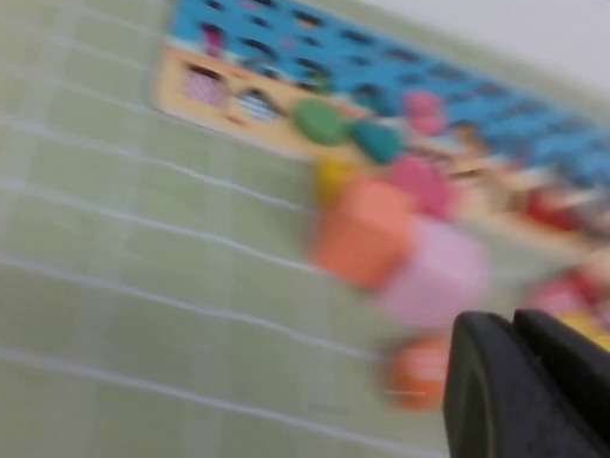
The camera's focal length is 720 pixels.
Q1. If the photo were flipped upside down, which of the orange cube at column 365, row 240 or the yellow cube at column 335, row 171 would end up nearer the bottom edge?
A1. the yellow cube

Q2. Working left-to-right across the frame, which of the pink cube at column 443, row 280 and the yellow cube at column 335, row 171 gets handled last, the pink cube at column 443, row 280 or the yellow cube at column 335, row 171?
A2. the pink cube

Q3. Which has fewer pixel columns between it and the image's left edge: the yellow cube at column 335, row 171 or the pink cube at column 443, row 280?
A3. the yellow cube

